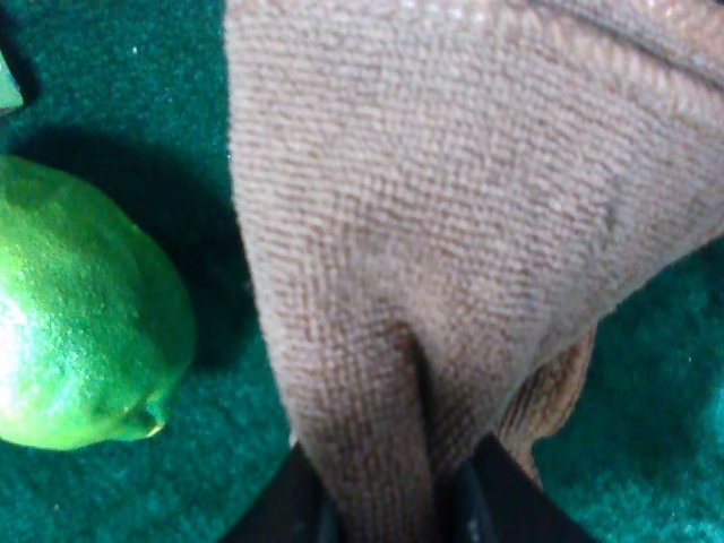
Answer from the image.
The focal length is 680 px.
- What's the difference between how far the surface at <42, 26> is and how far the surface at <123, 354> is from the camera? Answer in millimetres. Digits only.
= 26
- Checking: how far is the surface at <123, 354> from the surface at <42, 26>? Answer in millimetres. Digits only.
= 97
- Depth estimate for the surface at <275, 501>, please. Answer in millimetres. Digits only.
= 87
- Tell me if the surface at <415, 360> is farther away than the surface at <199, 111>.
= No.
